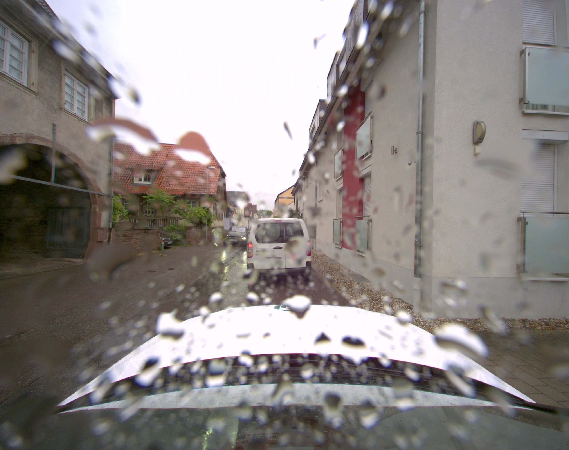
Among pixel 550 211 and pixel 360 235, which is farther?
pixel 360 235

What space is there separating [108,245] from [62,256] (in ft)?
4.59

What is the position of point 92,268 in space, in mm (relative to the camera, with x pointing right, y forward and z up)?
(-6493, 7070, -1467)

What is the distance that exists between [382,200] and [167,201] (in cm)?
1102

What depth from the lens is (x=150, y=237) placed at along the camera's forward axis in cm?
1135

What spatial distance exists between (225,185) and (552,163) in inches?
1031

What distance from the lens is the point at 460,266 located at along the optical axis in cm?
369

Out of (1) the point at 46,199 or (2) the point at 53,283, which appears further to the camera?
(1) the point at 46,199

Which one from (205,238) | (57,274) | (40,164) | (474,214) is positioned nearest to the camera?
(474,214)

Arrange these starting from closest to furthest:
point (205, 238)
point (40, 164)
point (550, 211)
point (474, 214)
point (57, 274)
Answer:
point (474, 214) < point (550, 211) < point (57, 274) < point (40, 164) < point (205, 238)

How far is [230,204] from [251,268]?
162 ft

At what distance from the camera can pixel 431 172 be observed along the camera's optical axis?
3.70m

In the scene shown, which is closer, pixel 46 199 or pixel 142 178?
pixel 46 199

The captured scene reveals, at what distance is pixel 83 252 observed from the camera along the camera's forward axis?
8.26 meters

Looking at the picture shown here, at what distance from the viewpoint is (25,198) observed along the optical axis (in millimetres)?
8136

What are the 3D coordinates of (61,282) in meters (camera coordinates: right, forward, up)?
(-5.68, 5.34, -1.46)

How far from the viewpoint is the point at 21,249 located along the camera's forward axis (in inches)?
319

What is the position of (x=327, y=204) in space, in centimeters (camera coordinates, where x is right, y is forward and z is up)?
(202, 1100, 96)

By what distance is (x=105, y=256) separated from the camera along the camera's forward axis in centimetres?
865

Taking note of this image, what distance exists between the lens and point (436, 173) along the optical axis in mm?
3670

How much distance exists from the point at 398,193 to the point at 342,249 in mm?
4156

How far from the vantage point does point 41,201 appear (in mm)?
8213

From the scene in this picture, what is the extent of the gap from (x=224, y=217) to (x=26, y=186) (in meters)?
20.0
